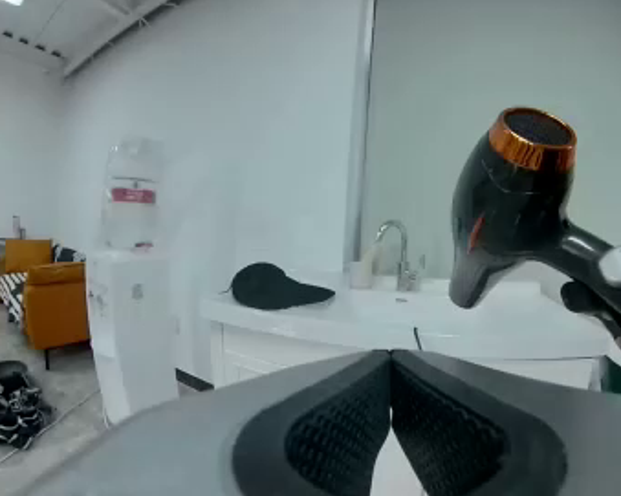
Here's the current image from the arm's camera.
which is deeper the point at (x=275, y=335) or the point at (x=420, y=150)
(A) the point at (x=275, y=335)
(B) the point at (x=420, y=150)
(B) the point at (x=420, y=150)
What's the distance from my viewpoint to the point at (x=358, y=24)?
(A) 42.4 inches
(B) 107.3 inches
(C) 26.7 inches
(D) 67.5 inches
(A) 42.4 inches
Depth to the point at (x=187, y=189), please.
(A) 62.7 inches
(B) 94.1 inches
(A) 62.7 inches
does the point at (x=160, y=257) exceed 24 inches in distance from the camera
(A) No
(B) Yes
(B) Yes
How far back from the lens is the point at (x=350, y=77)?
(A) 24.1 inches
(B) 43.3 inches
(C) 77.7 inches
(B) 43.3 inches
Next, the distance between the point at (x=420, y=150) and the point at (x=187, y=189).
(A) 125.3 inches
(B) 32.4 inches
(C) 79.8 inches
(D) 50.9 inches
(D) 50.9 inches
